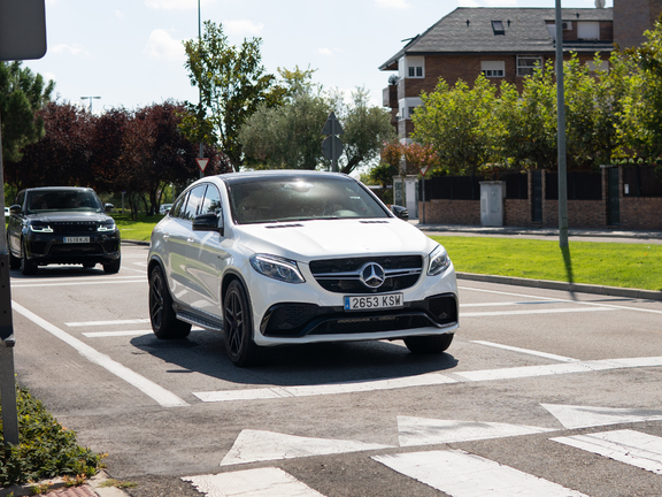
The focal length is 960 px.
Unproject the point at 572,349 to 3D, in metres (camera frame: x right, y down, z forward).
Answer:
(2.24, 0.93, 8.90)

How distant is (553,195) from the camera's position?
3821cm

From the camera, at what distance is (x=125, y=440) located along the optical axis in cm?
561

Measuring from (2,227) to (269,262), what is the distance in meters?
3.01

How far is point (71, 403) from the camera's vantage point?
6.78m

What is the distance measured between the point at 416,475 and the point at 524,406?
1.81 meters

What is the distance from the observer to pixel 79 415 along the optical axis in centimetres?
634

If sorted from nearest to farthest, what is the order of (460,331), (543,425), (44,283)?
(543,425)
(460,331)
(44,283)

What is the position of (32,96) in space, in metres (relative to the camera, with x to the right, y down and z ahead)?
(-17.58, -8.98, 56.84)

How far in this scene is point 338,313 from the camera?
755 centimetres

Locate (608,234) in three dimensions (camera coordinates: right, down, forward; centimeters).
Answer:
(891, -46, 3079)

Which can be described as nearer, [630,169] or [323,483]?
[323,483]

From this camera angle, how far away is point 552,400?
648 cm

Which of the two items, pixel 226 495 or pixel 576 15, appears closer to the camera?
pixel 226 495

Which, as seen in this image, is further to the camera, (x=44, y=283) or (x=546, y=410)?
(x=44, y=283)

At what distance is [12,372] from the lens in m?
4.94

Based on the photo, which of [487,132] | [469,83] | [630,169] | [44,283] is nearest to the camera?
[44,283]

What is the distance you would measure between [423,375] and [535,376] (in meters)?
0.86

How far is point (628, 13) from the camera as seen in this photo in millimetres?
49561

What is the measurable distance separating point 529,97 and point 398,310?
33294mm

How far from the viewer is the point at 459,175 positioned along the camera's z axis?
46.2 m

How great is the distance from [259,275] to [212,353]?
5.50 feet

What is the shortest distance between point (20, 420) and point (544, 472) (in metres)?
2.79
